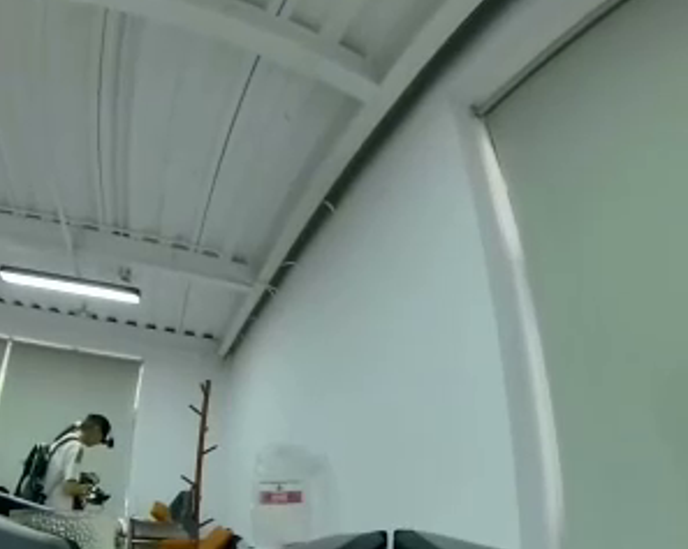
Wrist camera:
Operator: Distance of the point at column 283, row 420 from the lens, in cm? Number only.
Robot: 209.3
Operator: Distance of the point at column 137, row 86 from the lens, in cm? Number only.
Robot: 170.5
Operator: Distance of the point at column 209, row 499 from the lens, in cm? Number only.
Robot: 339.0
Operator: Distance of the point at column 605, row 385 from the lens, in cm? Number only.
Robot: 65.5
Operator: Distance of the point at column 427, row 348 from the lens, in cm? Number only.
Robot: 106.9
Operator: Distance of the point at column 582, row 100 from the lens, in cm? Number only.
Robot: 98.9
